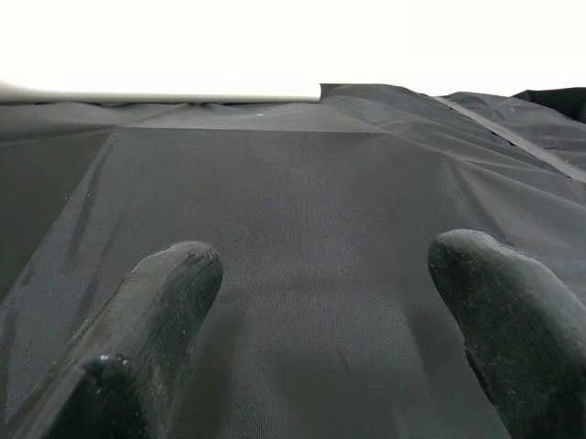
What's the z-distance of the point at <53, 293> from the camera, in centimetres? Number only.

14.0

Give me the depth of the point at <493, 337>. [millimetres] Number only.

73

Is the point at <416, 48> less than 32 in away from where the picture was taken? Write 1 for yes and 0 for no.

1

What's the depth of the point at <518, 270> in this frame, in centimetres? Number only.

7.0

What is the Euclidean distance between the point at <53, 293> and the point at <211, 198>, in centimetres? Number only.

8.1

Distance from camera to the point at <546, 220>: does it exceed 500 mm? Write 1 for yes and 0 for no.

0

